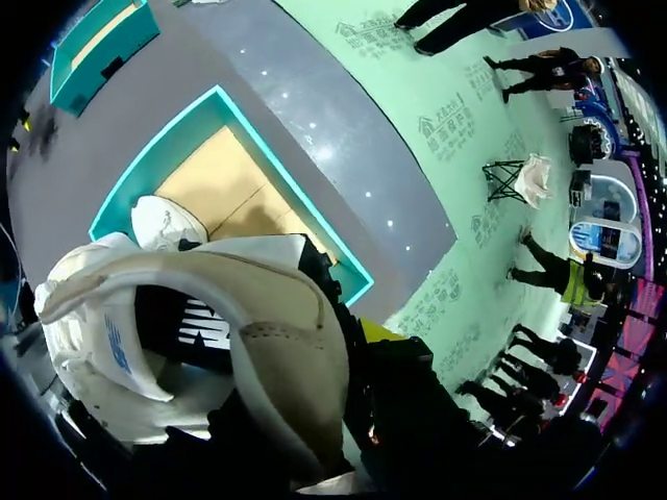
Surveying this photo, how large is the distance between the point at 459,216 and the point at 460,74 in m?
1.44

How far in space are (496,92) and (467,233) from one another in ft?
6.18

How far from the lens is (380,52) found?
1.19 m

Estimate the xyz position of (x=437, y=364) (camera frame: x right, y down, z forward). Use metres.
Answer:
(1.015, 1.276, 1.845)

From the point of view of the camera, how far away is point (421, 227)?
147.5cm

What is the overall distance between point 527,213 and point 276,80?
3.16m

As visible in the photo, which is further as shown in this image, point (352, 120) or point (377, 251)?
point (352, 120)

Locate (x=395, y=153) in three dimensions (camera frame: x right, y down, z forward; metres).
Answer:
(0.370, -0.559, 1.326)

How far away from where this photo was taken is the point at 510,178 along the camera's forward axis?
60.70 inches

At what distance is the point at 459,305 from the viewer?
1782mm

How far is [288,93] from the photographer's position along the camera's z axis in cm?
106.1

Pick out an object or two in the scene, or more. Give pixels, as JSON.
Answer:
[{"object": "shoe", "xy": [208, 313]}]

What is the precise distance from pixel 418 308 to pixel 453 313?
501 millimetres

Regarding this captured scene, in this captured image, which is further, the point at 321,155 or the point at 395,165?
the point at 395,165

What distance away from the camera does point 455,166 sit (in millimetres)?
1533

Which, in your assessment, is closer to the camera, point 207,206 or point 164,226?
point 164,226

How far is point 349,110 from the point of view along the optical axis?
1.19 m

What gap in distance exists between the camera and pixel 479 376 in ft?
7.82
